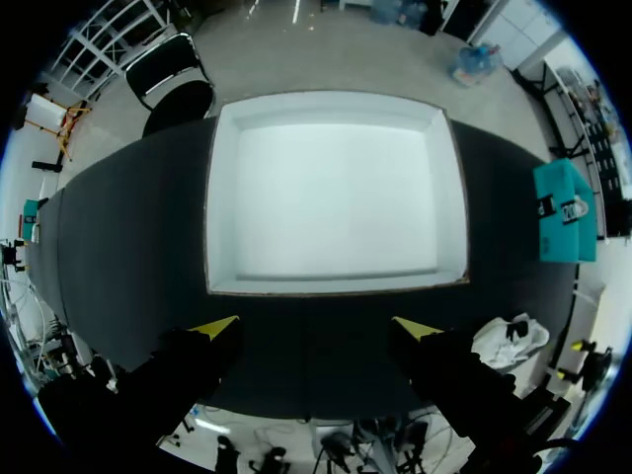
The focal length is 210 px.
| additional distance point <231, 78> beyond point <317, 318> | 10 cm. |
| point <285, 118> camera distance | 31 cm. |
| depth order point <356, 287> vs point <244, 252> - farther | Point <244, 252>. |
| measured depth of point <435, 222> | 35 cm. |
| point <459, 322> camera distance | 35 cm. |
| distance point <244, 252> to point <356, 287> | 20 cm. |
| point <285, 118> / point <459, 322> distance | 53 cm. |
